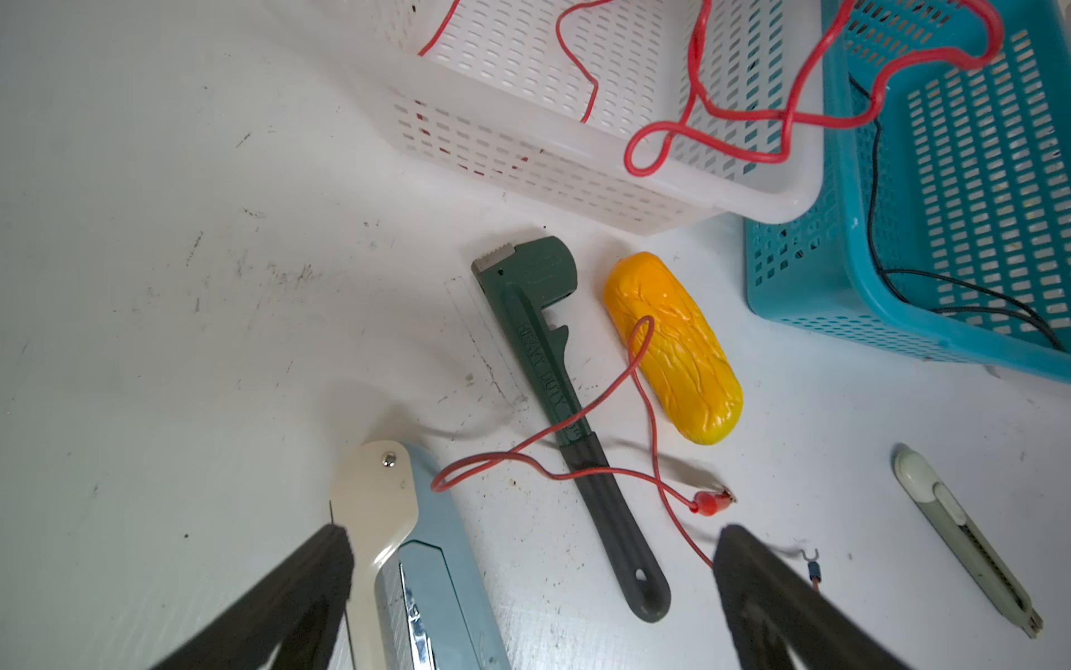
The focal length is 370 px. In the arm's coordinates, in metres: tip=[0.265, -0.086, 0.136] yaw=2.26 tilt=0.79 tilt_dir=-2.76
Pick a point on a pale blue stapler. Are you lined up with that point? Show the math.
Pale blue stapler: pixel (417, 551)
Where the gripper would land, going straight down: (465, 493)
Offset right in the image ~ -0.025 m
Offset up in the image ~ -0.019 m
Image right, in the arm's axes = (cos(yaw), sin(yaw)) = (cos(2.26), sin(2.26)) = (-0.636, 0.772)
Image up, in the arm's axes = (-sin(yaw), cos(yaw)) = (-0.772, -0.636)
Move = offset right * image right + offset up * image up = -0.025 * (-0.636, 0.772) + (-0.019) * (-0.772, -0.636) = (0.031, -0.007) m
Target = tip + move = (0.265, -0.086) + (0.031, -0.007) = (0.296, -0.093) m
Length of the move = sqrt(0.031**2 + (-0.007)**2) = 0.032 m
Lined up (within 0.02 m)? 0.032 >= 0.02, so no
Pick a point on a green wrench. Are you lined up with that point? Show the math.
Green wrench: pixel (539, 348)
Where the gripper would land, going straight down: (465, 493)
Offset right in the image ~ 0.039 m
Offset up in the image ~ 0.077 m
Image right, in the arm's axes = (cos(yaw), sin(yaw)) = (cos(2.26), sin(2.26)) = (-0.636, 0.772)
Image up, in the arm's axes = (-sin(yaw), cos(yaw)) = (-0.772, -0.636)
Move = offset right * image right + offset up * image up = 0.039 * (-0.636, 0.772) + 0.077 * (-0.772, -0.636) = (-0.084, -0.019) m
Target = tip + move = (0.265, -0.086) + (-0.084, -0.019) = (0.181, -0.105) m
Length of the move = sqrt((-0.084)**2 + (-0.019)**2) = 0.086 m
Lined up (within 0.02 m)? 0.086 >= 0.02, so no
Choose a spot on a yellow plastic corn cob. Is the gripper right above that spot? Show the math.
Yellow plastic corn cob: pixel (673, 348)
Where the gripper would land, going straight down: (465, 493)
Offset right in the image ~ 0.113 m
Offset up in the image ~ 0.076 m
Image right, in the arm's axes = (cos(yaw), sin(yaw)) = (cos(2.26), sin(2.26)) = (-0.636, 0.772)
Image up, in the arm's axes = (-sin(yaw), cos(yaw)) = (-0.772, -0.636)
Move = offset right * image right + offset up * image up = 0.113 * (-0.636, 0.772) + 0.076 * (-0.772, -0.636) = (-0.131, 0.039) m
Target = tip + move = (0.265, -0.086) + (-0.131, 0.039) = (0.134, -0.047) m
Length of the move = sqrt((-0.131)**2 + 0.039**2) = 0.137 m
Lined up (within 0.02 m)? 0.137 >= 0.02, so no
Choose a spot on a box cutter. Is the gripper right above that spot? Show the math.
Box cutter: pixel (963, 539)
Where the gripper would land, going straight down: (465, 493)
Offset right in the image ~ 0.376 m
Offset up in the image ~ -0.042 m
Image right, in the arm's axes = (cos(yaw), sin(yaw)) = (cos(2.26), sin(2.26)) = (-0.636, 0.772)
Image up, in the arm's axes = (-sin(yaw), cos(yaw)) = (-0.772, -0.636)
Move = offset right * image right + offset up * image up = 0.376 * (-0.636, 0.772) + (-0.042) * (-0.772, -0.636) = (-0.207, 0.317) m
Target = tip + move = (0.265, -0.086) + (-0.207, 0.317) = (0.058, 0.231) m
Length of the move = sqrt((-0.207)**2 + 0.317**2) = 0.379 m
Lined up (within 0.02 m)? 0.379 >= 0.02, so no
